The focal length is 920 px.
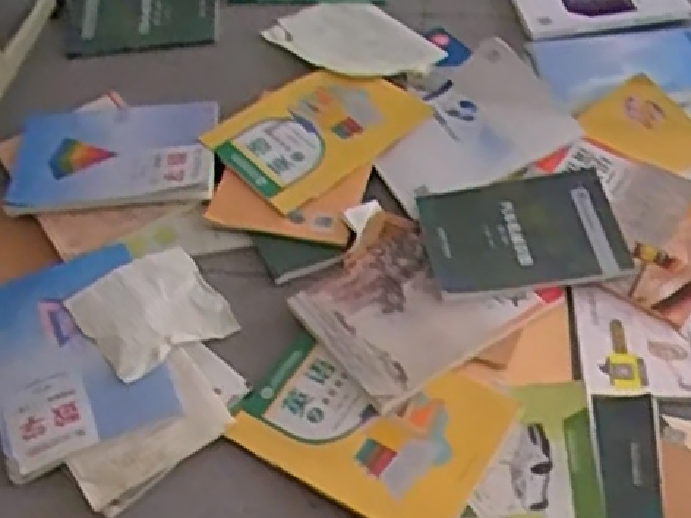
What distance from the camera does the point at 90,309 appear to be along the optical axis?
1103 mm

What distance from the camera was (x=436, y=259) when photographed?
1150mm

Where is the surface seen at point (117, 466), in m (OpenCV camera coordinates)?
(-0.248, 0.226, 1.012)

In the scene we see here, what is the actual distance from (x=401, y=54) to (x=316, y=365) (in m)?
0.690

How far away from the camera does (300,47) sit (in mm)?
1486

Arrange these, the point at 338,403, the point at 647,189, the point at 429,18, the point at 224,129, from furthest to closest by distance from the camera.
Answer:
the point at 429,18, the point at 224,129, the point at 647,189, the point at 338,403

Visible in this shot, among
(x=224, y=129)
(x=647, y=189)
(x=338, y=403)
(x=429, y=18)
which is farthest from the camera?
(x=429, y=18)

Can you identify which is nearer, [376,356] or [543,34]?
[376,356]

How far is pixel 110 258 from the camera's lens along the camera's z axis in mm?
1200

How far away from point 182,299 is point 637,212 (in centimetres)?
59.1

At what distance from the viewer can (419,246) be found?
46.21 inches

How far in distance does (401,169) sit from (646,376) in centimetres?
42.4

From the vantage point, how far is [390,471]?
992 millimetres

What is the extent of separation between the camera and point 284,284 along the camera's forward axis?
113.4 cm

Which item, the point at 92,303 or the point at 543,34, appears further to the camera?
the point at 543,34

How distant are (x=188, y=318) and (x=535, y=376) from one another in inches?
16.59

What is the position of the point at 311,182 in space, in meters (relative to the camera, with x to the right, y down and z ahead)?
(-0.047, -0.104, 1.253)

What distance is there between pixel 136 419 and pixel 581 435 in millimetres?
492

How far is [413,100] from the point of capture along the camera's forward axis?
4.288 ft

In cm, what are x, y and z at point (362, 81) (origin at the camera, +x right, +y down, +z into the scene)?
(2.5, -26.5, 137.5)

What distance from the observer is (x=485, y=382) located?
1.050m

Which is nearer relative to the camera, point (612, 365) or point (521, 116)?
point (612, 365)

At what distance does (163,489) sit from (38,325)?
256 millimetres
